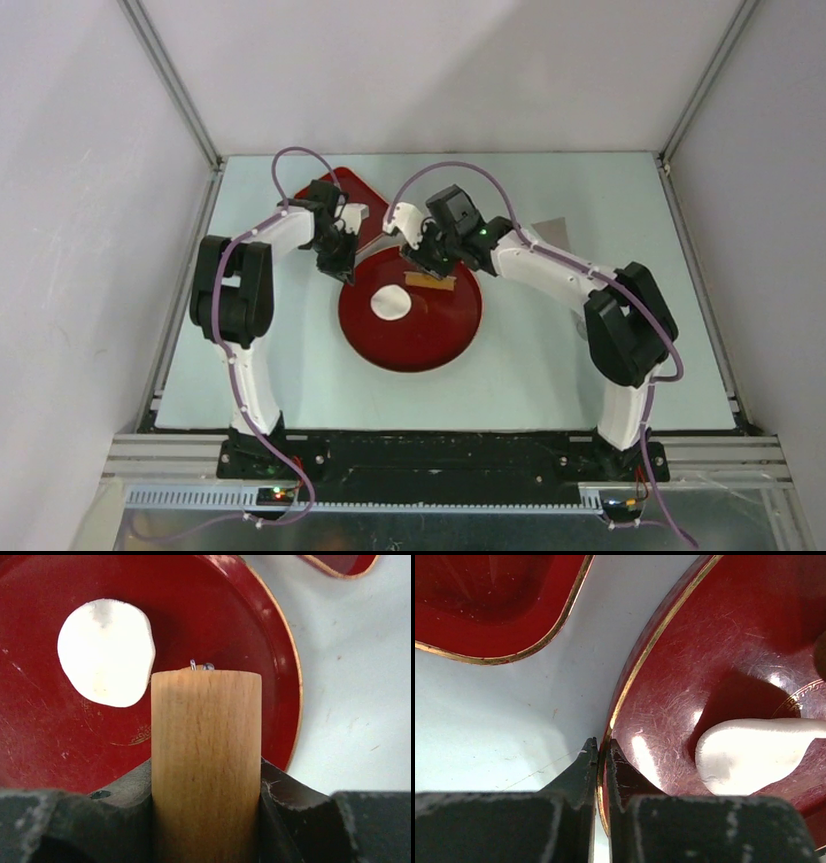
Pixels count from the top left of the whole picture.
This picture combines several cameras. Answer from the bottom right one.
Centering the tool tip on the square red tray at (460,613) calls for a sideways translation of 5.3 cm left.
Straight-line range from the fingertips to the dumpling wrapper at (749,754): 9.3 cm.
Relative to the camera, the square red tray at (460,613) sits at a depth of 10.3 cm.
